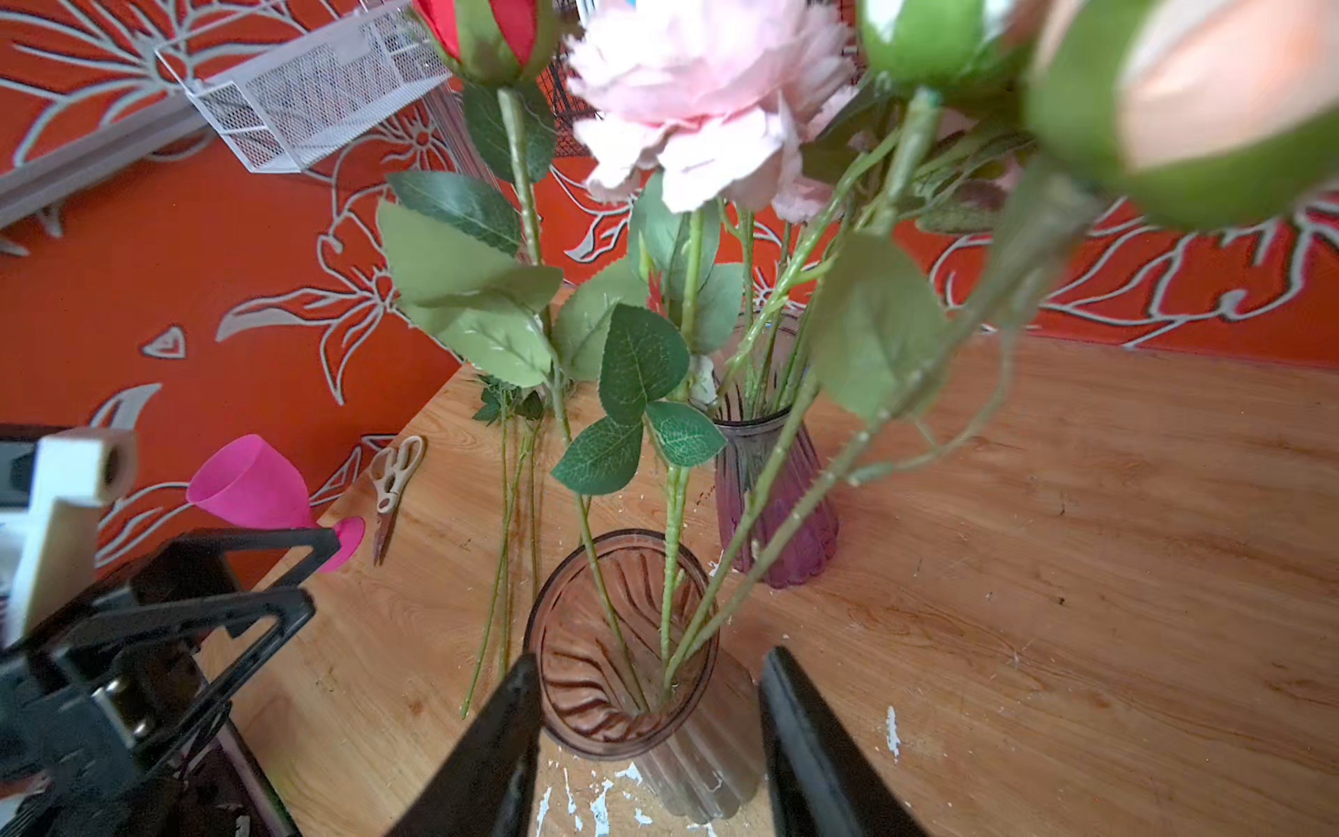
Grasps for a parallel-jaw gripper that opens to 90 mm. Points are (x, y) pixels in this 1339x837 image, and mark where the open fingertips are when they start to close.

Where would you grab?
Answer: [[966, 403], [1009, 426]]

